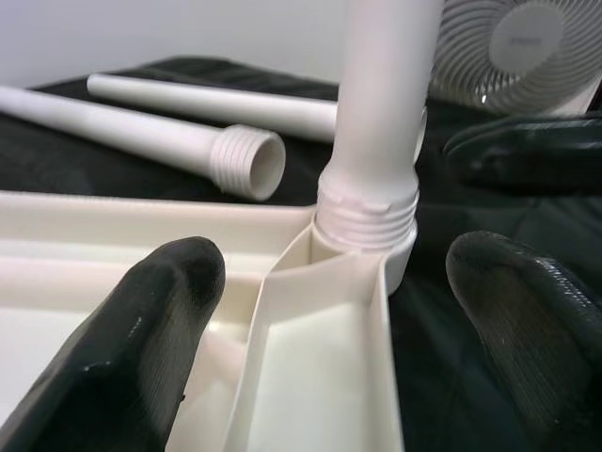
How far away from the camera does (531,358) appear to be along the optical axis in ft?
0.229

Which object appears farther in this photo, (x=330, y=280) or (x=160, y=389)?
(x=330, y=280)

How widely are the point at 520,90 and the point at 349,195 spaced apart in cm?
42.9

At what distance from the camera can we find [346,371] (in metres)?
0.162

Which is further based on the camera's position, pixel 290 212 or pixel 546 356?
pixel 290 212

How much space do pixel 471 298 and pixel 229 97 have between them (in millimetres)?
337

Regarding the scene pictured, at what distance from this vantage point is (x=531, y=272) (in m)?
0.072

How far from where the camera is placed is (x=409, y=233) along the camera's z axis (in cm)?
20.0

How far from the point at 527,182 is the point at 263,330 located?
132 millimetres

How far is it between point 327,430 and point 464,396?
62mm

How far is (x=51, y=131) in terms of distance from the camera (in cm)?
39.5

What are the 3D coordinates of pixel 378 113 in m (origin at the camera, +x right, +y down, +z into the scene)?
(0.031, -0.046, 0.159)

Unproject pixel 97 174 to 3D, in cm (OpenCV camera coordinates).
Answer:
(-17.3, -4.2, 31.8)

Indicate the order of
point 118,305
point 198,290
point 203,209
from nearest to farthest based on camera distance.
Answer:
point 118,305 → point 198,290 → point 203,209

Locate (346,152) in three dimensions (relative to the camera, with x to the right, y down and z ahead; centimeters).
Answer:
(2.0, -3.3, 17.6)

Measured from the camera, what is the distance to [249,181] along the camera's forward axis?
0.856 feet

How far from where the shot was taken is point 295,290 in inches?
7.32

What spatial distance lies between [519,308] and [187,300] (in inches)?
2.60

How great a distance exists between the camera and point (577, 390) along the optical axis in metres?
0.060

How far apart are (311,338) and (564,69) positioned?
498mm

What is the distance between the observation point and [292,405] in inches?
5.88

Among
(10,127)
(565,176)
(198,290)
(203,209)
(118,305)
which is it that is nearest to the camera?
(118,305)

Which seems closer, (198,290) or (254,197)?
(198,290)
